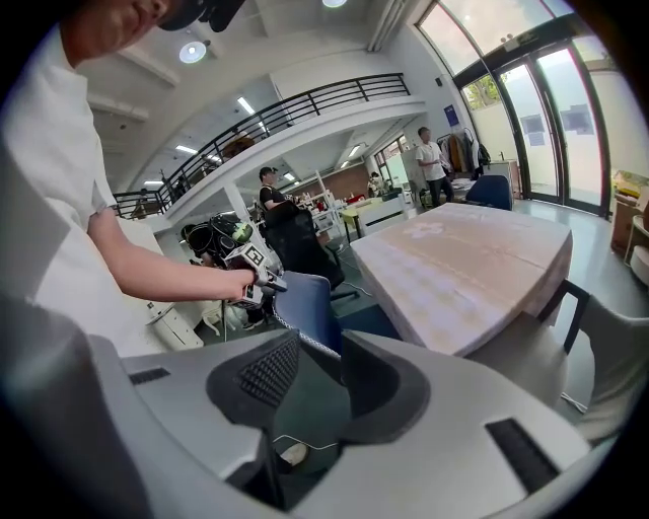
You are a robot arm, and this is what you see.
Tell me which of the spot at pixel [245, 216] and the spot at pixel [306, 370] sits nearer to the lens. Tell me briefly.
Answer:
The spot at pixel [306, 370] is nearer the lens.
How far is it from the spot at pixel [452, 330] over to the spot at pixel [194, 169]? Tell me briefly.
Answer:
It comes to 5.56 m.
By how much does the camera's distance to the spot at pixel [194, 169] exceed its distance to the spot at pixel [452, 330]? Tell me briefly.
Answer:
I'd say 3.01 m.
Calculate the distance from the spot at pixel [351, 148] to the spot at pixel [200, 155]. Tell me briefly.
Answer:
Estimated: 4.71 m.
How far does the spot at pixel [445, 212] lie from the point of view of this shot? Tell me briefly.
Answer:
Looks like 0.67 m.
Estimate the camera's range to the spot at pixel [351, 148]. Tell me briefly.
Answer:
About 4.63 m from the camera.
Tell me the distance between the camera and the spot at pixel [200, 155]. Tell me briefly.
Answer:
Roughly 3.06 m from the viewpoint.
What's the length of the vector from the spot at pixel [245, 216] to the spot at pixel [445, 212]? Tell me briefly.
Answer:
Around 3.84 m.
